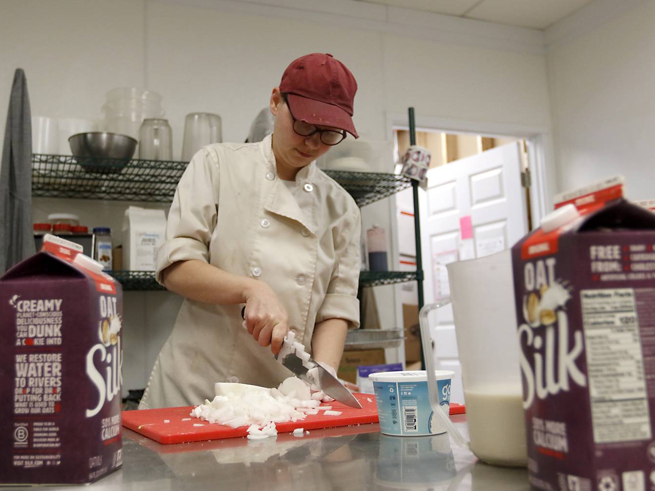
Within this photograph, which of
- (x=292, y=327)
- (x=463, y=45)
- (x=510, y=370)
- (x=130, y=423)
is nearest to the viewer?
(x=510, y=370)

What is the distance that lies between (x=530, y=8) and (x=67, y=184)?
2357mm

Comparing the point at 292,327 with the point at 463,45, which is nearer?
the point at 292,327

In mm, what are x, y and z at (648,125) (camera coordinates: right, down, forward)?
(1499, -559, 3007)

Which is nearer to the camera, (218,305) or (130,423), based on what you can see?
(130,423)

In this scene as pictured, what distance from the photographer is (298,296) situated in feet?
4.95

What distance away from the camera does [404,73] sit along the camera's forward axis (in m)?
3.18

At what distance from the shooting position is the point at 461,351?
0.63 meters

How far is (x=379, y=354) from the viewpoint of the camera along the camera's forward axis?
2670 millimetres

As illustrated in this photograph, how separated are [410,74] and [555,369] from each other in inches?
115

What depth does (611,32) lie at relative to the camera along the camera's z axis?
3193mm

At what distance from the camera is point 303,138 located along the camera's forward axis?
4.66ft

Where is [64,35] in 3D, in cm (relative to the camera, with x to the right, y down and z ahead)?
(-107, -85, 262)

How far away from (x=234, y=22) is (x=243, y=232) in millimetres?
1711

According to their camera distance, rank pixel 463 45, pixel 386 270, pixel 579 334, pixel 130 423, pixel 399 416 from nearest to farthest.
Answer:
pixel 579 334 → pixel 399 416 → pixel 130 423 → pixel 386 270 → pixel 463 45

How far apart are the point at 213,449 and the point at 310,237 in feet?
2.66

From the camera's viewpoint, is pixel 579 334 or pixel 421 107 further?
pixel 421 107

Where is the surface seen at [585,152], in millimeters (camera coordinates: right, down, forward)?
(1340, -485, 3339)

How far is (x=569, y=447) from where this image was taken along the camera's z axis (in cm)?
43

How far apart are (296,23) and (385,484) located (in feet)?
9.06

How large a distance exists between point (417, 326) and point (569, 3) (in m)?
1.85

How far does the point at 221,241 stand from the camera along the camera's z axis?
1.50 metres

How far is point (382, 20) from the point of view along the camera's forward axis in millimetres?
3162
